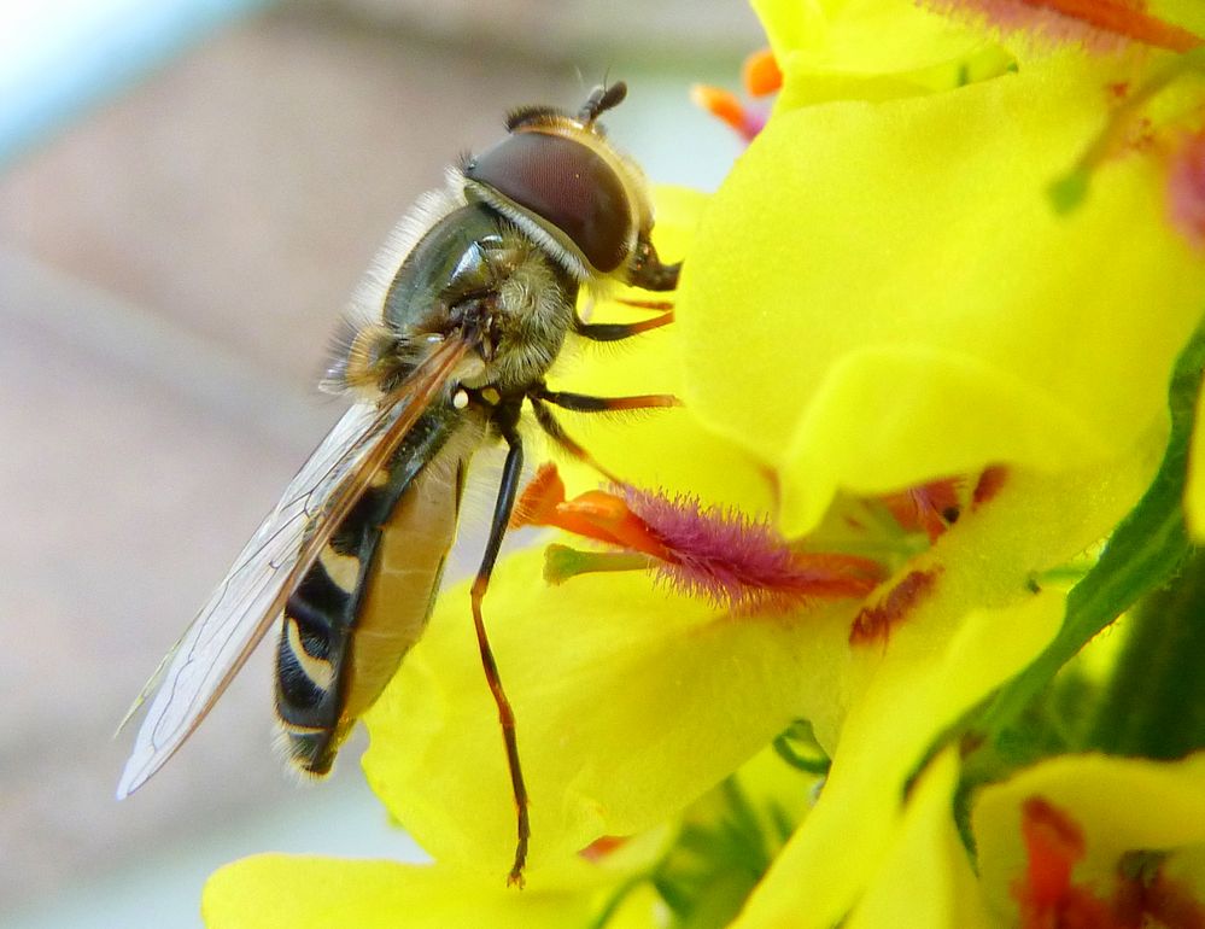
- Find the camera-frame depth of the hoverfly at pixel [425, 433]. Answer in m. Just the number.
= 0.038
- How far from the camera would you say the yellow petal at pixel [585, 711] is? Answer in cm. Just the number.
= 3.2
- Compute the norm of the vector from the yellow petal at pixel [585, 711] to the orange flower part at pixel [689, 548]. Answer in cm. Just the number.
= 0.3
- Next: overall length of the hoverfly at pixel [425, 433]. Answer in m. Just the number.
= 0.014
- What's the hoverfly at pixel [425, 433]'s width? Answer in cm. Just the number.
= 0.3
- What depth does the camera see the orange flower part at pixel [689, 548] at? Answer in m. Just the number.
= 0.031
